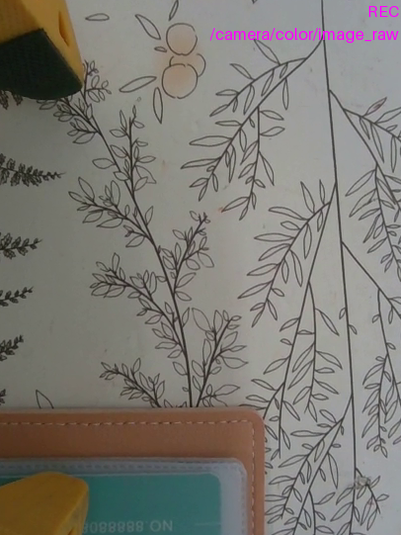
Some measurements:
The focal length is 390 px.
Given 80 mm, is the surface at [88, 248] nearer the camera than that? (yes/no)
No

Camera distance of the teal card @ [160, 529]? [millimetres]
96

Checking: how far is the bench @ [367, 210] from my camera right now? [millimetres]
104

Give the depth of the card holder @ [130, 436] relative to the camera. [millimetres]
102

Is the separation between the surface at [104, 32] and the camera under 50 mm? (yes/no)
No

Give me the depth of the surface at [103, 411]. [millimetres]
102

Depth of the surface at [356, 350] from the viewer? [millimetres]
104

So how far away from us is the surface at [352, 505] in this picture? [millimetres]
105

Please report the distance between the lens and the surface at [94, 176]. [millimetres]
101

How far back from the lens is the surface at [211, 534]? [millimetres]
97

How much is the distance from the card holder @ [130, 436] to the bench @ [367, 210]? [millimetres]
87

